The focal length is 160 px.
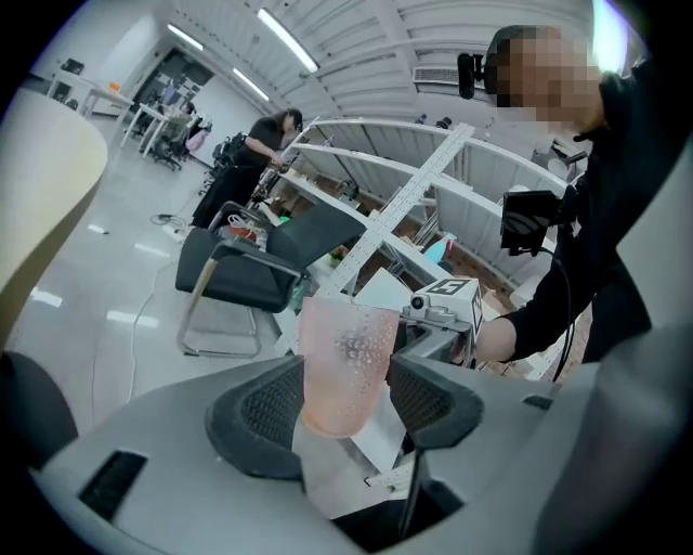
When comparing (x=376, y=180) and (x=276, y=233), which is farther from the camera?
(x=376, y=180)

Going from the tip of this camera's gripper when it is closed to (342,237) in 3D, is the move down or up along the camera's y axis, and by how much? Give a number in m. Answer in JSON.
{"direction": "up", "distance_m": 0.229}

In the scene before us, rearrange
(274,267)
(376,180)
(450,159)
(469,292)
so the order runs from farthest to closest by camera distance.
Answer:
(376,180), (450,159), (274,267), (469,292)

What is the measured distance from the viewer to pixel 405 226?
1.456 metres

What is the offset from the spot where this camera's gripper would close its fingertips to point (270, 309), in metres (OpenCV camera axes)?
(-0.364, 0.097, 0.588)

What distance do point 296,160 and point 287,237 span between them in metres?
2.032

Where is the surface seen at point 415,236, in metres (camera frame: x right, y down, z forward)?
(0.582, -0.345, 1.346)

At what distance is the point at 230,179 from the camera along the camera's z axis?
1.118 metres

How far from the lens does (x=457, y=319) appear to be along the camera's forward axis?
0.180 metres

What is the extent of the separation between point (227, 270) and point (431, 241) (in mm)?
1435

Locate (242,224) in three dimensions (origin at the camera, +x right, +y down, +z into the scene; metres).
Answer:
(-0.815, -0.396, 1.098)

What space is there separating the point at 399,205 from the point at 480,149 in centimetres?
69.2

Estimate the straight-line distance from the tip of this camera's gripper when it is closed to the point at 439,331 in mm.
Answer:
107

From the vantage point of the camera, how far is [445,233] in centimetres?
120.9

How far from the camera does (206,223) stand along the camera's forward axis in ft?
3.825

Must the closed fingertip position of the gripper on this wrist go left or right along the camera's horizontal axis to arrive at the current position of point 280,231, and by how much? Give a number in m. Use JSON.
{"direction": "left", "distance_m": 0.401}

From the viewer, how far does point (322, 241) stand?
2.443 ft

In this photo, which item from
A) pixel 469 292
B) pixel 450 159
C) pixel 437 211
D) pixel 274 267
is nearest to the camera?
pixel 469 292

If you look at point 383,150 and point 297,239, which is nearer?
point 297,239

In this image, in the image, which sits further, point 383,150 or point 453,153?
point 383,150

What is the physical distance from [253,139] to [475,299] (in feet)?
5.536

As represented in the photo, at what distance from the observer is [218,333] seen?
775 millimetres

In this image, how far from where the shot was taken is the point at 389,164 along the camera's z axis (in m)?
0.921

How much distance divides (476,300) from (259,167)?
70.32 inches

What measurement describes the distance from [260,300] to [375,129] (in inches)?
67.75

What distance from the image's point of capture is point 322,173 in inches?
87.94

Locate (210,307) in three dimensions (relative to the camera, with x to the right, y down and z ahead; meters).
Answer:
(-0.886, 0.199, 0.864)
